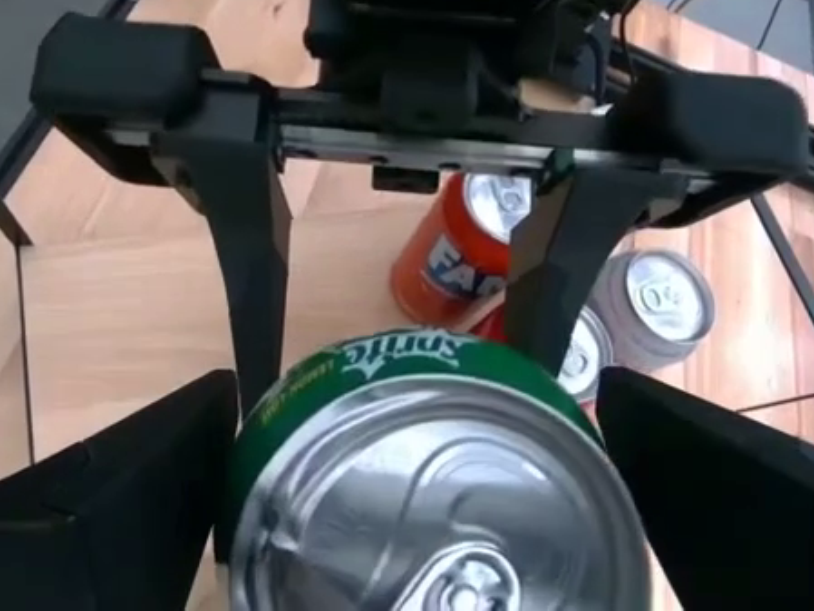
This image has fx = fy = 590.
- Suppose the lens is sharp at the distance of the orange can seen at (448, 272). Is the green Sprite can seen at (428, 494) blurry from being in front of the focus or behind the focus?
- In front of the focus.
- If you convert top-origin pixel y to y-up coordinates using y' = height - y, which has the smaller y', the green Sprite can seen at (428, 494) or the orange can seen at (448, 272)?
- The green Sprite can.
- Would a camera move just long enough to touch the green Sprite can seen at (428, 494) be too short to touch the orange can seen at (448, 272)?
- Yes.
